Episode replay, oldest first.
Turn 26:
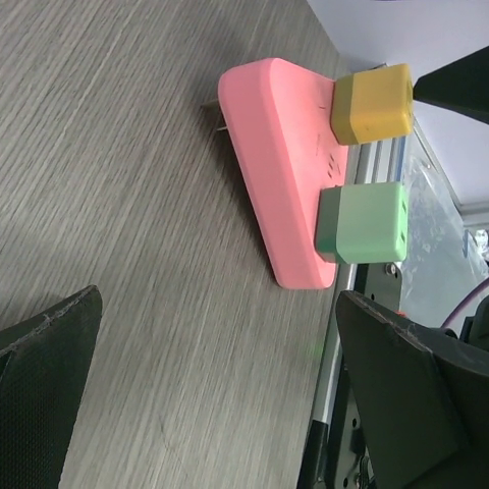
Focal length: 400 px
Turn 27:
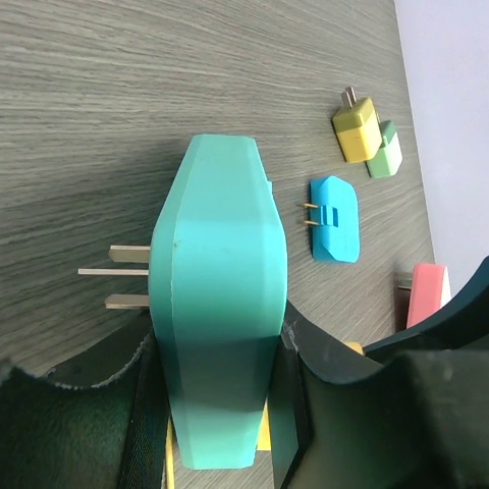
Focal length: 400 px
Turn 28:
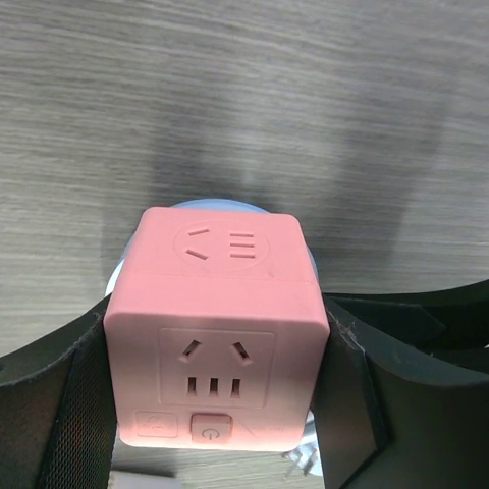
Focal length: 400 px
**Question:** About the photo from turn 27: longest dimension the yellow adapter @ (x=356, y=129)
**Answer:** Approximately 6.1 centimetres.

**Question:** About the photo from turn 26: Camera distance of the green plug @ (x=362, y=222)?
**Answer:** Estimated at 21.9 centimetres.

